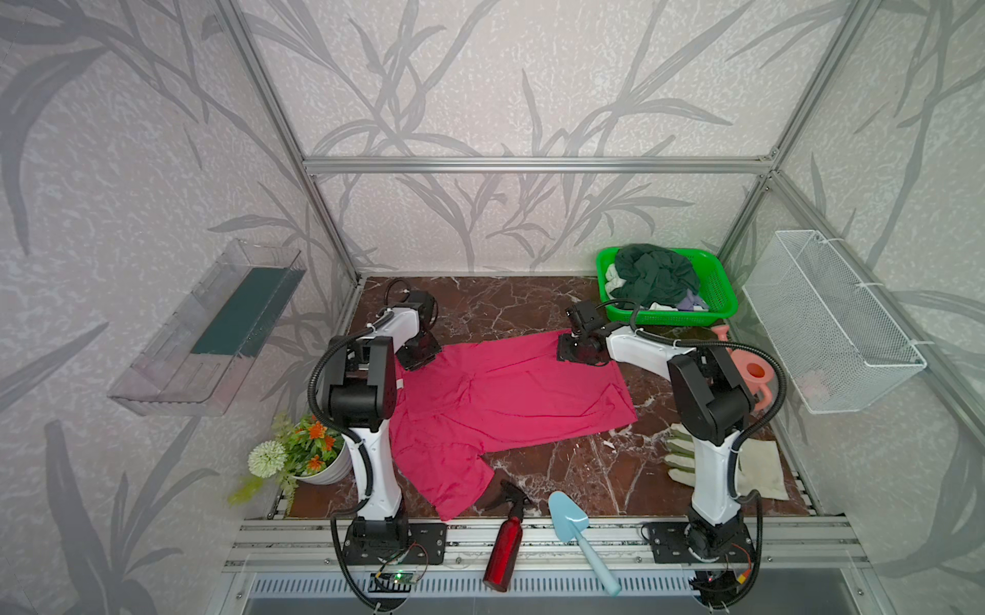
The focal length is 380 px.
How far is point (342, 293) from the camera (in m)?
1.23
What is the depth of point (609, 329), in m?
0.75
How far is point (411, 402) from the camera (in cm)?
94.2
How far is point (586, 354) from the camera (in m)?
0.85
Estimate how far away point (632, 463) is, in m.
0.86
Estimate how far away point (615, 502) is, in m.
0.80
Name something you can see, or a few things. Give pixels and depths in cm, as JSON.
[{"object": "dark green t-shirt", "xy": [652, 273], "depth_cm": 106.5}]
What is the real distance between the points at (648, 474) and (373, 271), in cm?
101.8
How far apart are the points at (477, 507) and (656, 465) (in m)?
0.41
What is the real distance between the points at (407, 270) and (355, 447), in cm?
78.7
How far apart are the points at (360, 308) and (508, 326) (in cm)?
45.9
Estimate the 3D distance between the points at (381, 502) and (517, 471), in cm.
31.7
